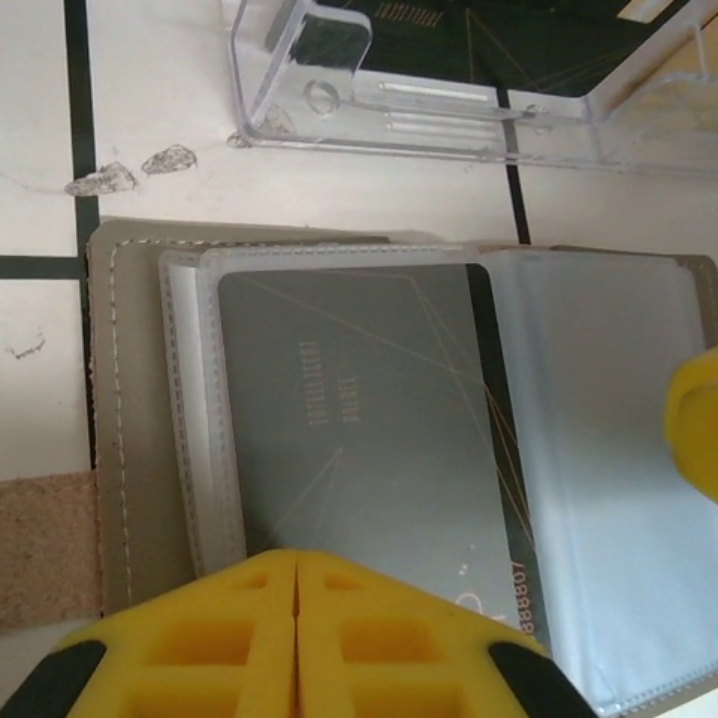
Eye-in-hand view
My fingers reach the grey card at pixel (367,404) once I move 1 centimetre to the right, 2 centimetres up and 2 centimetres forward.
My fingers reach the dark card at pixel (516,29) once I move 5 centimetres to the right, 8 centimetres up and 7 centimetres forward.
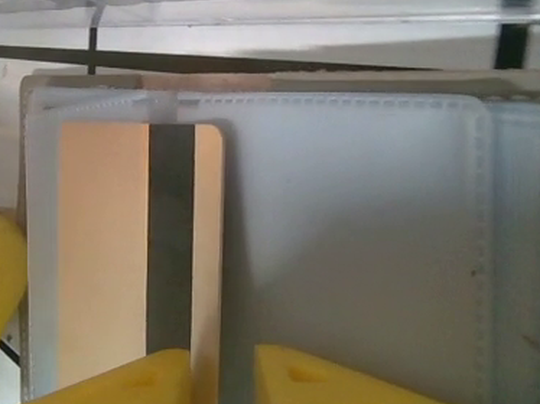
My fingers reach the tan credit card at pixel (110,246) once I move 2 centimetres to the left, 1 centimetre up and 3 centimetres forward.
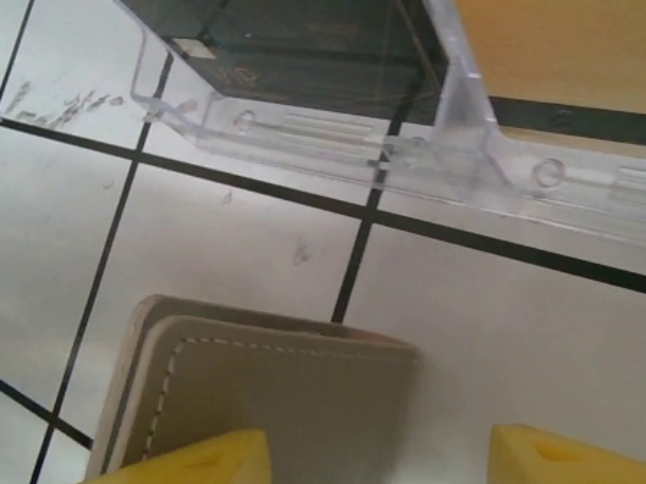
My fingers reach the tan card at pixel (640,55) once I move 4 centimetres to the right, 6 centimetres up and 3 centimetres forward.
